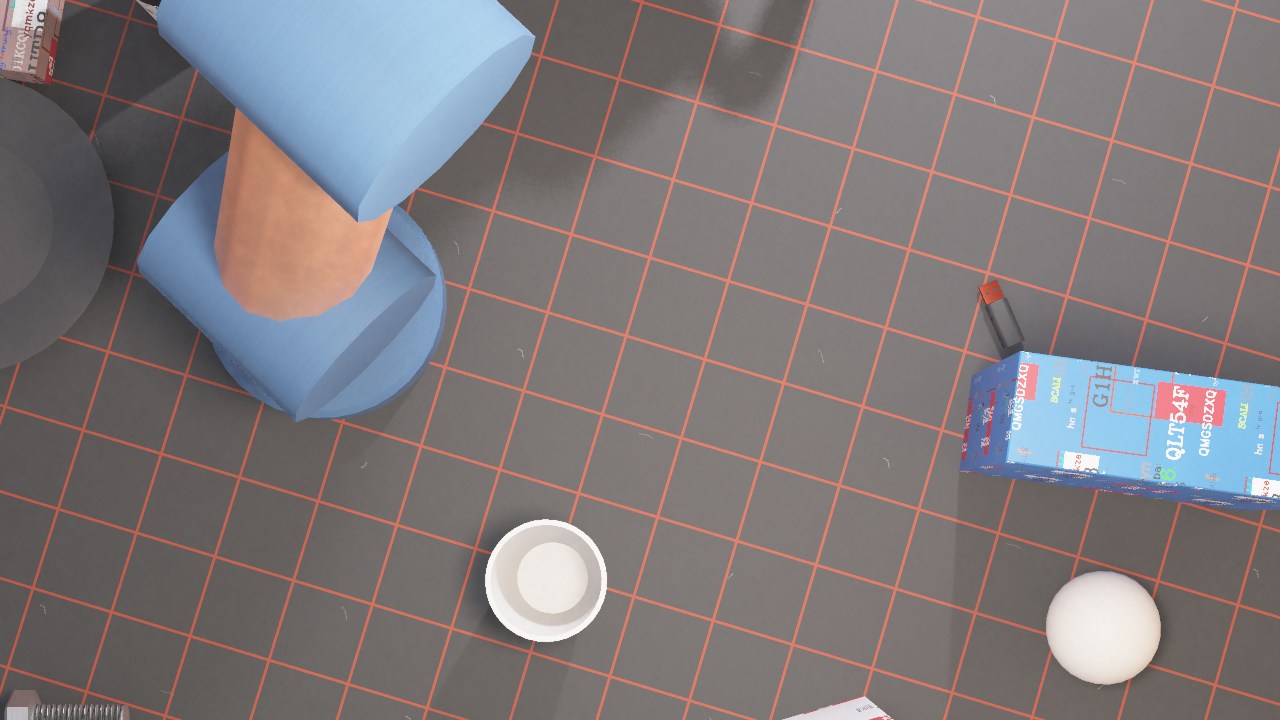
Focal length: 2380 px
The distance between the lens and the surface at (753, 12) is 147 cm.
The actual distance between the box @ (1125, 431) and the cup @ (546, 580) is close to 38 cm.
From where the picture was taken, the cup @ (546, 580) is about 144 cm away.
